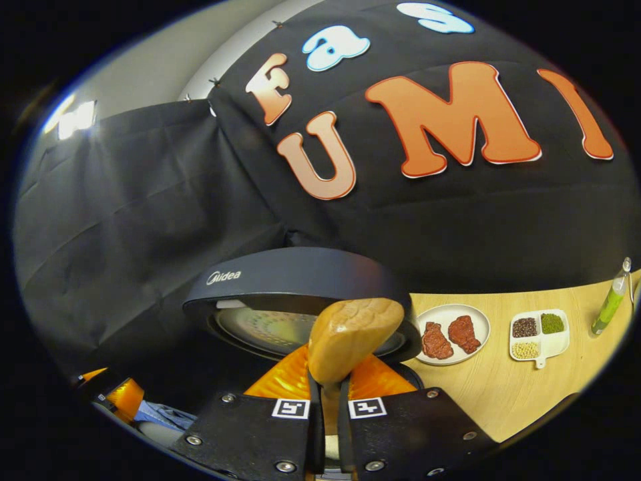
From the lens, the spot at (214, 187) is about 838mm away.
In camera coordinates, the spot at (451, 191) has a depth of 430mm.
The spot at (213, 251) and the spot at (228, 204) are 246mm apart.
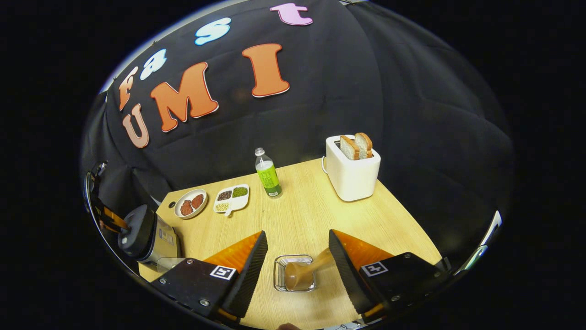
From the lens, the spot at (351, 76) is about 502mm away.
In camera coordinates, the spot at (234, 74) has a depth of 441mm.
The spot at (234, 74) and the spot at (338, 162) are 552mm apart.
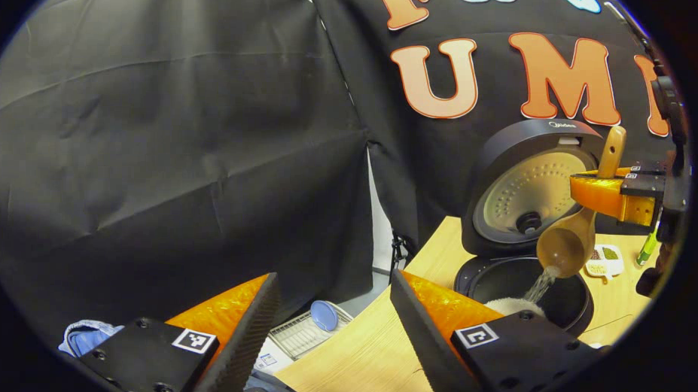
From the lens, the spot at (208, 289) is about 557mm away.
In camera coordinates, the spot at (331, 168) has a depth of 867mm.
The spot at (331, 168) and the spot at (526, 246) are 691mm apart.
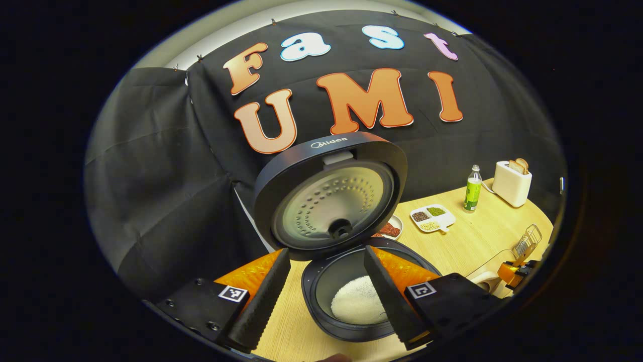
From the lens, the spot at (302, 279) is about 273mm away.
In camera coordinates, the spot at (406, 112) has a depth of 515mm.
The spot at (255, 154) and the spot at (406, 112) are 787mm apart.
